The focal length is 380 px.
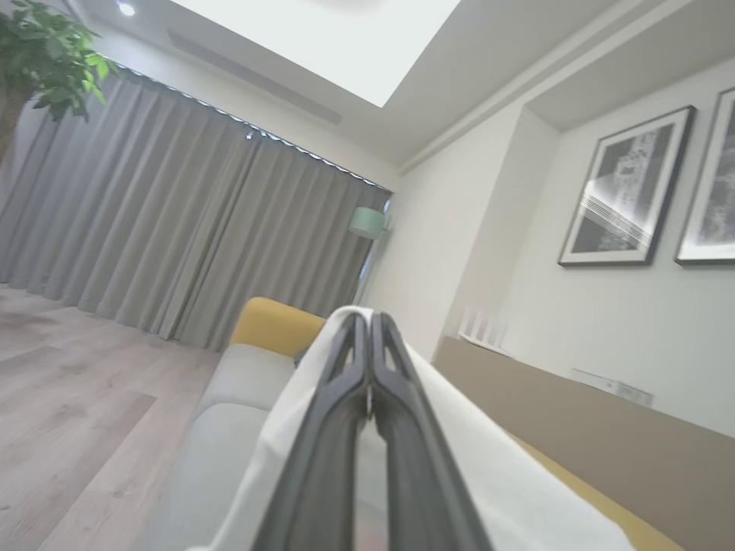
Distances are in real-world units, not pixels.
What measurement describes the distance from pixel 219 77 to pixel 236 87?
0.171 m

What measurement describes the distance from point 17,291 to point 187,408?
214.1 centimetres

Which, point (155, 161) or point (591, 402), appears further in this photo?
point (155, 161)

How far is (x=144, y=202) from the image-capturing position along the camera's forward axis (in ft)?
10.709

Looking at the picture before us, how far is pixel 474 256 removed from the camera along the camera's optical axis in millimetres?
1904

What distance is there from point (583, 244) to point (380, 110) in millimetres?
2085

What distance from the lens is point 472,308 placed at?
6.213 feet

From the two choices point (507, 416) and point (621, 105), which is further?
point (621, 105)

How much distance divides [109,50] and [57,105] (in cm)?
111.3

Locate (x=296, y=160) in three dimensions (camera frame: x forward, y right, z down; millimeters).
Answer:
(3638, -682, -1107)

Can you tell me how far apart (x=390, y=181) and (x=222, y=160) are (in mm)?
1629

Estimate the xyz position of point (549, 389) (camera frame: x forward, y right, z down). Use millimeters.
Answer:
(1127, 557, 351)

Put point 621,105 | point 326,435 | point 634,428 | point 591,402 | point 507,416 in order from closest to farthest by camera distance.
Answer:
point 326,435
point 634,428
point 591,402
point 507,416
point 621,105

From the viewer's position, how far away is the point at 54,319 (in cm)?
263.0

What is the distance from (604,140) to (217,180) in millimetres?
3000

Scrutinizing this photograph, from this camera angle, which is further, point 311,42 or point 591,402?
point 311,42

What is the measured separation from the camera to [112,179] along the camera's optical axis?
3.200 meters

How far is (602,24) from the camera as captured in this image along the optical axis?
154.6 cm

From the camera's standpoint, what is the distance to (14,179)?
9.557ft

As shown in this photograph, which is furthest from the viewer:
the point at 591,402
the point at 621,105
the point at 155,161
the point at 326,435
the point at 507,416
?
the point at 155,161

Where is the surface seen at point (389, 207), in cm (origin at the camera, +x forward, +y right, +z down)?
(380.0, 21.7, -68.0)

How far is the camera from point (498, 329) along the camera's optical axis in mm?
1860

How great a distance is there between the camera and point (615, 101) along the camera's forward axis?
65.94 inches
